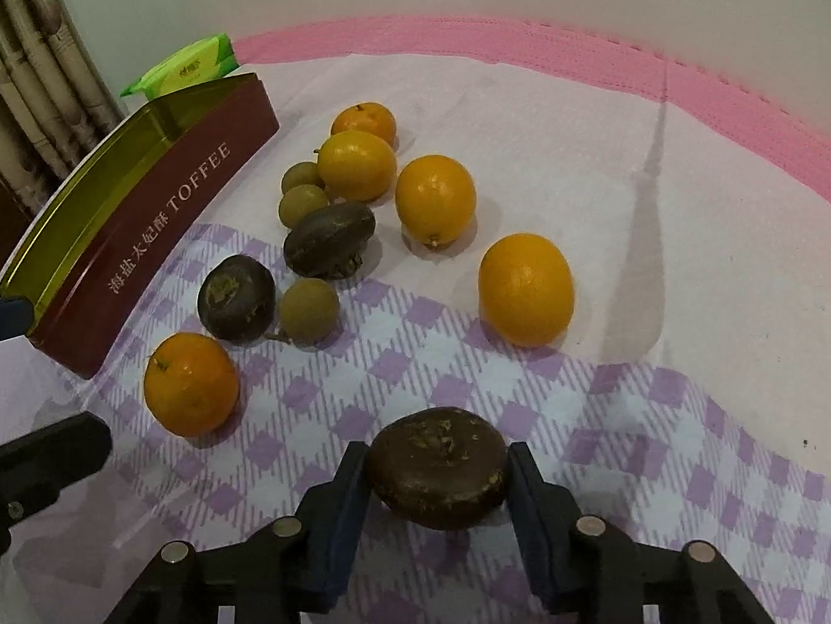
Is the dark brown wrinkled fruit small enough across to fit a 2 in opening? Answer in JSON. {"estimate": true}
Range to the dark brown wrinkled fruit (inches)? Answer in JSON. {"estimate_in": 3.9}
